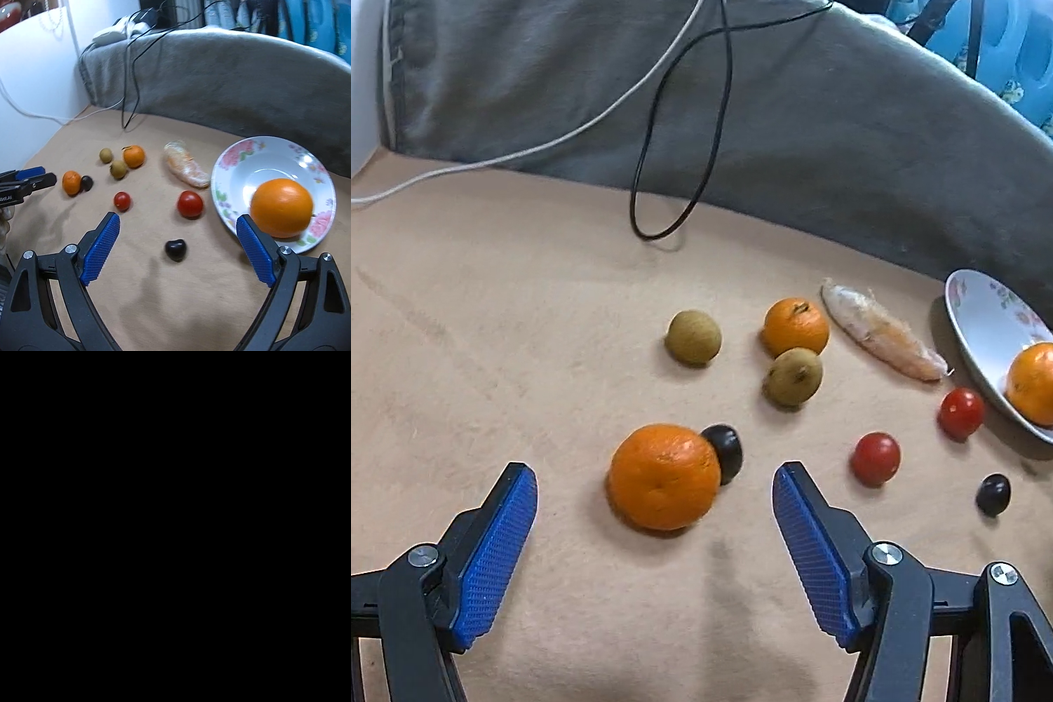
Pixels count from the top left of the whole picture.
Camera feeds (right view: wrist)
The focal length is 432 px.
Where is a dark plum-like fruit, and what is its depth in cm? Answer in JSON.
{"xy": [725, 448], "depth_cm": 16.9}
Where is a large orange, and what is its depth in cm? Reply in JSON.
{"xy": [664, 477], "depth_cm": 14.3}
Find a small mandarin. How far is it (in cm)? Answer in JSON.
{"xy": [795, 326], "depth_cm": 21.5}
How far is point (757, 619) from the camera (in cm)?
13.7
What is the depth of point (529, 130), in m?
0.284
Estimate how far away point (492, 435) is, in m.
0.166
